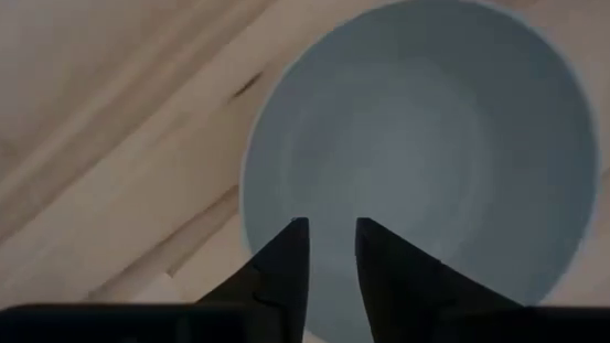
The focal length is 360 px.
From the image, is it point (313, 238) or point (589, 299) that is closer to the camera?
point (313, 238)

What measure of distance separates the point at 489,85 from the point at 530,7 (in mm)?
54

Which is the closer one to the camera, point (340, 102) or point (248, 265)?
point (248, 265)

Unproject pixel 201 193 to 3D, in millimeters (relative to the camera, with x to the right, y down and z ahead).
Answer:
(-58, 12, 200)

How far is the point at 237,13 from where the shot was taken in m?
0.186

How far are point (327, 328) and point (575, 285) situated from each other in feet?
0.595

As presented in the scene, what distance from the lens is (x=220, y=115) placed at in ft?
0.637

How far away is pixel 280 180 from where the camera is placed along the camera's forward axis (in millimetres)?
204

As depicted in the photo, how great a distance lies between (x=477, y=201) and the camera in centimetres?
22.3

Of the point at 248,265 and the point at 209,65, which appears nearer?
the point at 248,265

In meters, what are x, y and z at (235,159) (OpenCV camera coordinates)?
(-0.039, -0.007, 0.199)

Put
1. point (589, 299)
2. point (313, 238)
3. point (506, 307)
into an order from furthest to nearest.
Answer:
point (589, 299) → point (313, 238) → point (506, 307)

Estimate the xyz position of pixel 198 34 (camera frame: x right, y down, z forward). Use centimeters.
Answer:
(-5.6, -7.1, 18.6)

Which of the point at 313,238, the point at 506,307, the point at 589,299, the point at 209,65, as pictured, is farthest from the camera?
the point at 589,299

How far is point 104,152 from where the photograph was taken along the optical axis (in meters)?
0.190

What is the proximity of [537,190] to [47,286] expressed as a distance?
291mm

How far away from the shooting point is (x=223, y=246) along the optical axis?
20.7 centimetres

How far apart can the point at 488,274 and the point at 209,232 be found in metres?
0.177

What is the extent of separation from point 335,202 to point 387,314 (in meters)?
0.134

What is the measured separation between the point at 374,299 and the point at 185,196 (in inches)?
5.59

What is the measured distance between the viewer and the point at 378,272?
82mm

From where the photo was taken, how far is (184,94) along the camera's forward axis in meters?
0.190

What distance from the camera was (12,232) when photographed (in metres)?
0.191
